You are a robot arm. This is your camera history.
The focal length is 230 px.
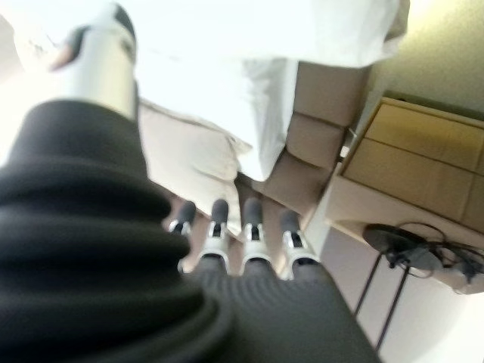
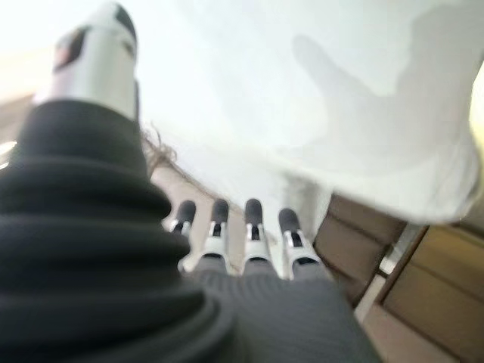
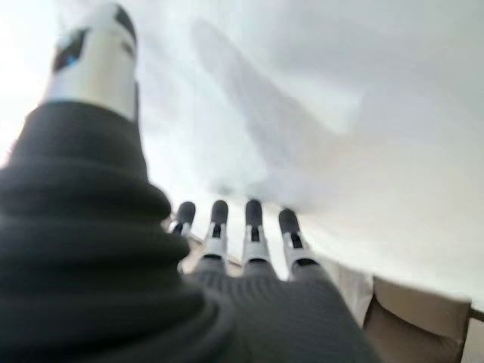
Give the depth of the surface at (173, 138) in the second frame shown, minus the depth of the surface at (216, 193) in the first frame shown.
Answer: -4.7 inches
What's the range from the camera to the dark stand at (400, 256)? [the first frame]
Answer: 22.9 inches
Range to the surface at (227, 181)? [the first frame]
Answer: 31.4 inches
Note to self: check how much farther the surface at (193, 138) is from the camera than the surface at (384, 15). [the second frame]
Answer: 14.7 inches
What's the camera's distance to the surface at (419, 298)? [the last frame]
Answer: 18.2 inches
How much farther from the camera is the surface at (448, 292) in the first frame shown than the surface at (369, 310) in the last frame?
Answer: 4.4 inches
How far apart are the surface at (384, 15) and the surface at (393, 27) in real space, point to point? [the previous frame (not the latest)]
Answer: 0.5 inches
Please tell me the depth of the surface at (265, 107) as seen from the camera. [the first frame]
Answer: 23.5 inches
